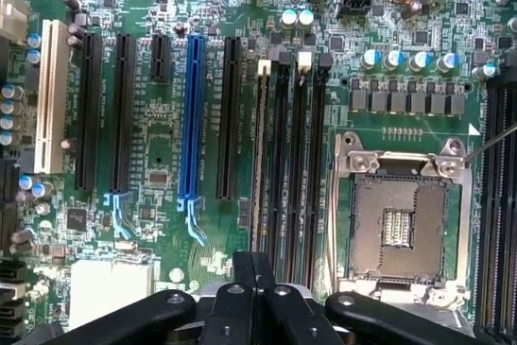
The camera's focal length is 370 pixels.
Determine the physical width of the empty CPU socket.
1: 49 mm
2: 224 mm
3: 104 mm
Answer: 1
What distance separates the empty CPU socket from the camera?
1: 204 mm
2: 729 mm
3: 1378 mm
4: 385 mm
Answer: 1
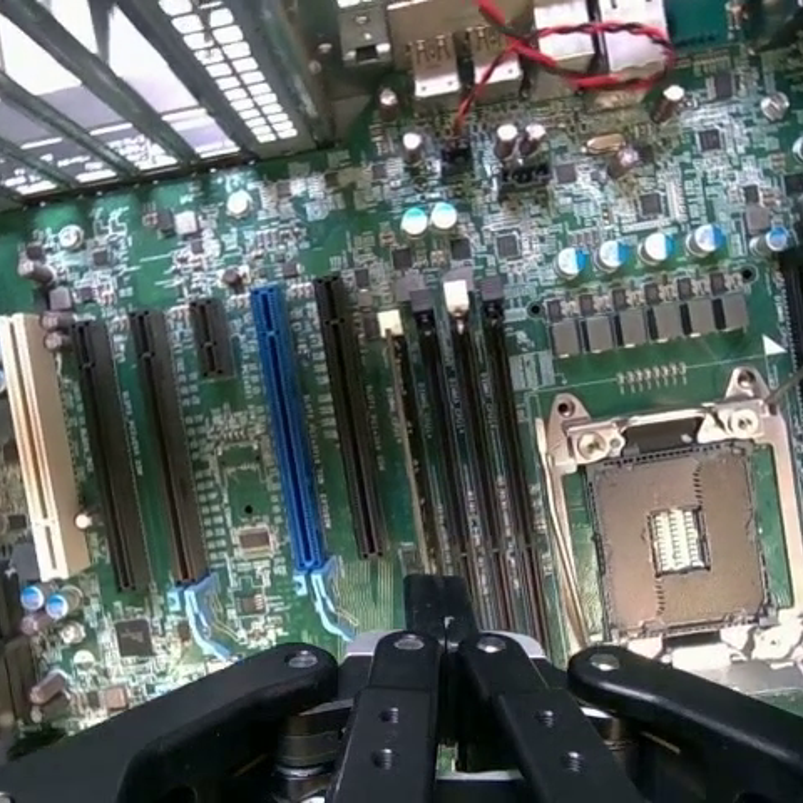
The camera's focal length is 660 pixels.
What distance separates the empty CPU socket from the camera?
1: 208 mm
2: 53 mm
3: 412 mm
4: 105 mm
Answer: 1
